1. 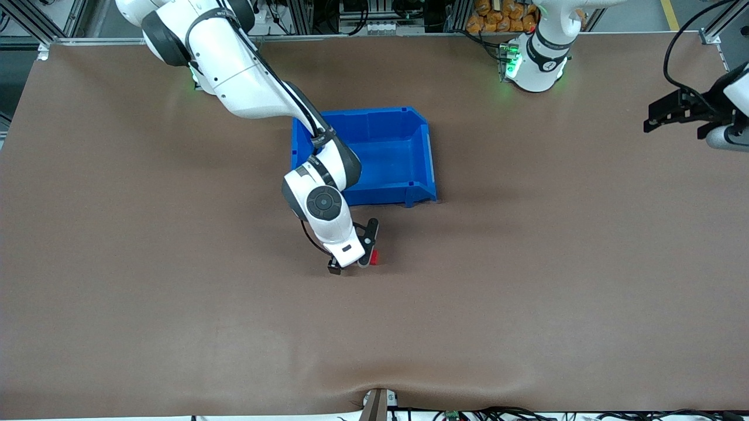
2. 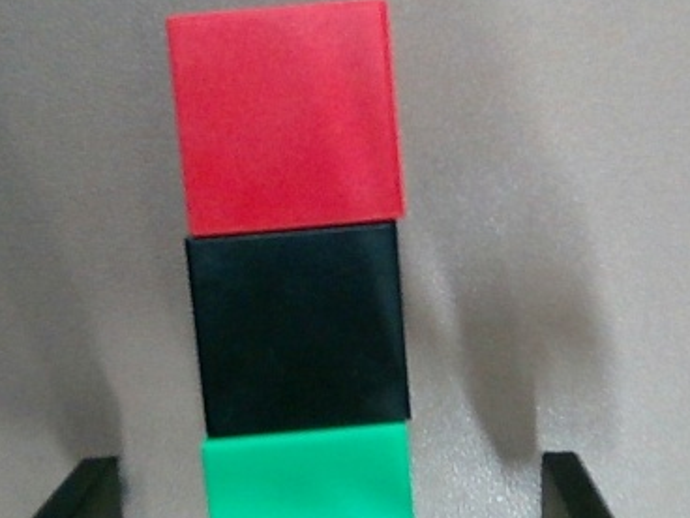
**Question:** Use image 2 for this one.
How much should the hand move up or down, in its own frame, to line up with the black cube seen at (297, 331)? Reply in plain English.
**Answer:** Move 45 mm up.

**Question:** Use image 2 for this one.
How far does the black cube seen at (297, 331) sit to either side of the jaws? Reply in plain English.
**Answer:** 3 mm to the left, approximately.

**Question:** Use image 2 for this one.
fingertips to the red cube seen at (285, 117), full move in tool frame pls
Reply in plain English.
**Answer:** That's 4 mm to the left, 79 mm up and 45 mm back.

